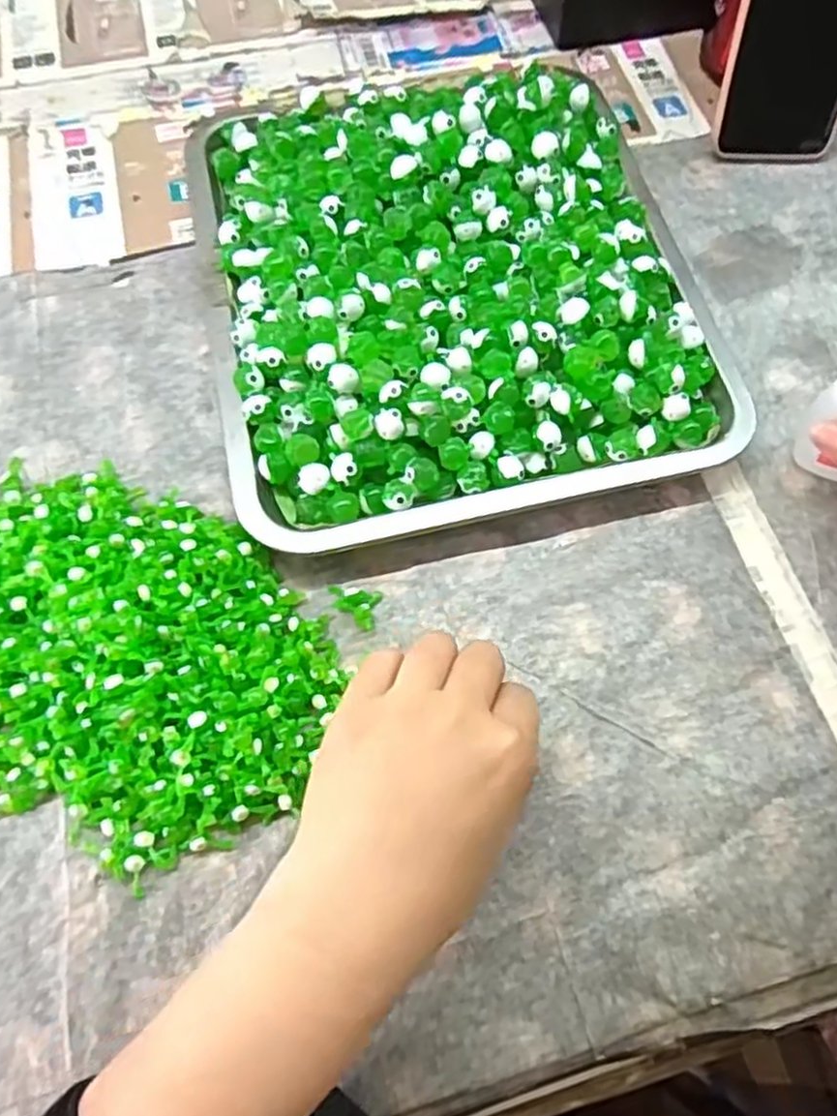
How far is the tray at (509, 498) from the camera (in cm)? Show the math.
Edges: (208, 340), (726, 343)
True span ~ 28.5 cm
Span in pixels = sqrt((726 - 208)**2 + (343 - 340)**2) = 518 px
Focal length ~ 720 px
Depth = focal length * true span / span in pixels = 720 * 28.5 / 518 = 39.6 cm
